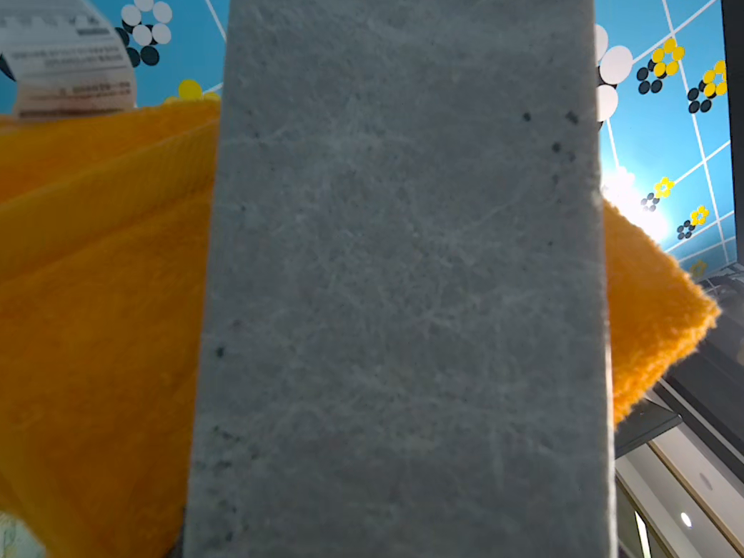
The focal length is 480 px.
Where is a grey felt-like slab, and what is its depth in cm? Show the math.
Position in the image: (334, 470)
Edge pixels: (208, 290), (603, 290)
Size in pixels = 603 - 208 = 395 px
Actual size ≈ 6.4 cm
Distance from the camera = focal length · actual size / size in pixels = 480 · 6.4 / 395 = 7.8 cm
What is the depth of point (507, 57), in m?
0.083
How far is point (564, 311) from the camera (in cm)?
7.7
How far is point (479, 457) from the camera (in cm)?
7.5
